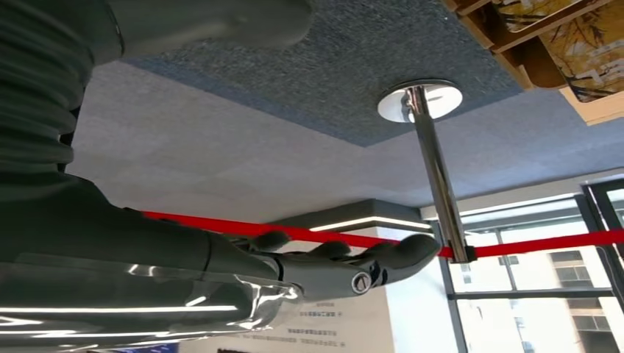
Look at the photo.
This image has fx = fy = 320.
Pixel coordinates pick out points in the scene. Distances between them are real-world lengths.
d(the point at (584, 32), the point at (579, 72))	0.016m
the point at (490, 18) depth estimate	0.131m
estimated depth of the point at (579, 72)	0.127m
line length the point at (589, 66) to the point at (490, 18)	0.043m
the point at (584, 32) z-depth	0.126m
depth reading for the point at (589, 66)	0.126m
